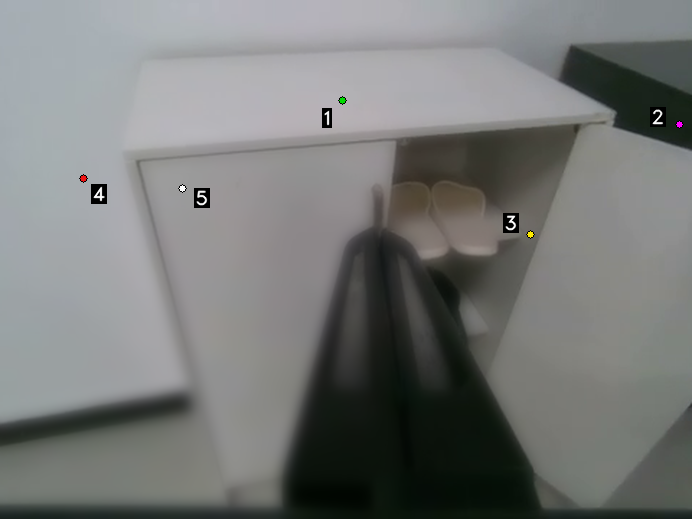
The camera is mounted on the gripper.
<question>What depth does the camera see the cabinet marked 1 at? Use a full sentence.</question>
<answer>The distance between the camera and the cabinet marked 1 comes out to 466 mm.</answer>
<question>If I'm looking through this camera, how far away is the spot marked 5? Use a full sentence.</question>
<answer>The estimated depth of the spot marked 5 from the camera is 404 mm.</answer>
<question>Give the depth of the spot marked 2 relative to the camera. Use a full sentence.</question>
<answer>The estimated depth of the spot marked 2 from the camera is 571 mm.</answer>
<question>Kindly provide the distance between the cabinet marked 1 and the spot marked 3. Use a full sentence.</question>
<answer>The real-world distance between the cabinet marked 1 and the spot marked 3 is approximately 332 mm.</answer>
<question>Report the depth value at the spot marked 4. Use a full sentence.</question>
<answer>Seen from the camera, the spot marked 4 lies at a depth of 653 mm.</answer>
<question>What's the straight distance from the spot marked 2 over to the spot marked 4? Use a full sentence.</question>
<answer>The spot marked 2 and the spot marked 4 sit about 777 mm from each other.</answer>
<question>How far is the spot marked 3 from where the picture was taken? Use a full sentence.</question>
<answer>The spot marked 3 appears at a camera distance of 643 mm.</answer>
